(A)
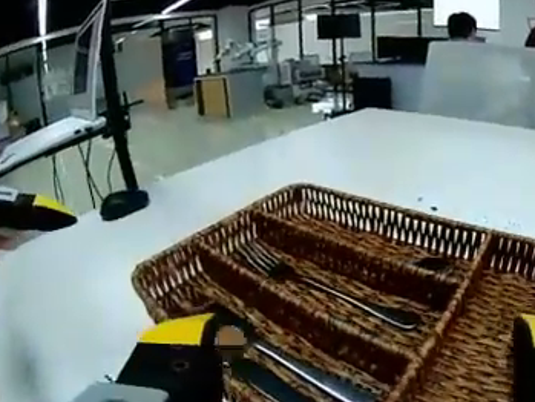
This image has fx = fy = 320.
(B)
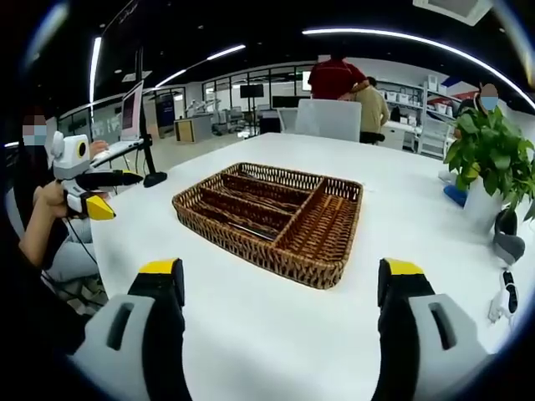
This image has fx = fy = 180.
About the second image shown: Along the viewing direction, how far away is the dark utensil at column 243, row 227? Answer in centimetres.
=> 32.6 centimeters.
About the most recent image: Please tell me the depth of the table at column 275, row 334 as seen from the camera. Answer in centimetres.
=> 15.2 centimeters.
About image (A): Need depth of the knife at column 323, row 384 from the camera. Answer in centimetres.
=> The camera is 20.9 centimeters from the knife at column 323, row 384.
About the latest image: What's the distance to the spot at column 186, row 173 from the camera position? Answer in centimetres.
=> 60.6 centimeters.
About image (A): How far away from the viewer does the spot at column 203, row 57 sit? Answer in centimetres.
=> It's 573.8 centimeters away.
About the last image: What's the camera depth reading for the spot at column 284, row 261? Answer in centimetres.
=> I'd estimate 22.0 centimeters.
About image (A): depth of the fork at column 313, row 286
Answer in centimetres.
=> It's roughly 31.3 centimeters from the lens.
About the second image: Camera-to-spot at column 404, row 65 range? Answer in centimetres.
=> About 280.5 centimeters from the camera.
